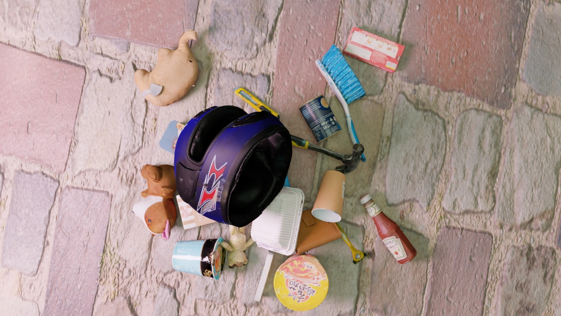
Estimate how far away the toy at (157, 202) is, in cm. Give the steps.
Edge pixels: (164, 164), (164, 240)
Physical size parallel to the image plane ≈ 20.2 cm
Size in pixels = 240 - 164 = 76 px
Focal length ≈ 400 px
Depth = focal length × physical size / size in pixels = 400 × 20.2 / 76 = 106.3 cm
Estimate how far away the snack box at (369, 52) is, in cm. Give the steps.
Edge pixels: (347, 38), (400, 59)
Physical size parallel to the image plane ≈ 15.6 cm
Size in pixels = √((400 - 347)² + (59 - 38)²) = 57 px
Depth = focal length × physical size / size in pixels = 400 × 15.6 / 57 = 109.5 cm
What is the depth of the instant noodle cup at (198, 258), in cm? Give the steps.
Edge pixels: (171, 257), (225, 257)
Physical size parallel to the image plane ≈ 14.2 cm
Size in pixels = 225 - 171 = 54 px
Depth = focal length × physical size / size in pixels = 400 × 14.2 / 54 = 105.2 cm
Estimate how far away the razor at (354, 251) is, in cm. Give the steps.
Edge pixels: (335, 223), (365, 256)
Physical size parallel to the image plane ≈ 12.2 cm
Size in pixels = √((365 - 335)² + (256 - 223)²) = 45 px
Depth = focal length × physical size / size in pixels = 400 × 12.2 / 45 = 108.4 cm
